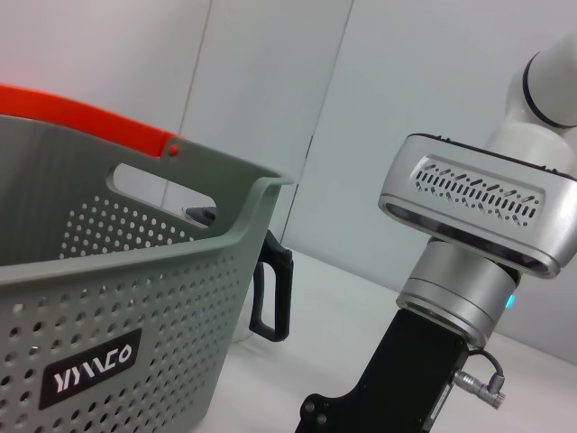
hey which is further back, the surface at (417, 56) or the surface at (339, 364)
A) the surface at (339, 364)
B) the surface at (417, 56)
B
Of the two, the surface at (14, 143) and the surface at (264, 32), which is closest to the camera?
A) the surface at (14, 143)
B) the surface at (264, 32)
A
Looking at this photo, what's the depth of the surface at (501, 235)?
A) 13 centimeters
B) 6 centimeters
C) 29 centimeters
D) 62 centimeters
C
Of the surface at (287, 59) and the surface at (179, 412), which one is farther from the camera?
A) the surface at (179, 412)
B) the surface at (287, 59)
B
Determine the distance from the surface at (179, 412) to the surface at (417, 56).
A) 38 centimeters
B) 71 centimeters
B
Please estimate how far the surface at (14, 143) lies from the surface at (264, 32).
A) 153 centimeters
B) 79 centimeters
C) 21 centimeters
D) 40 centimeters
D
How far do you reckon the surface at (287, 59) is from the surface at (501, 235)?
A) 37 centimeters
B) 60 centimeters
B
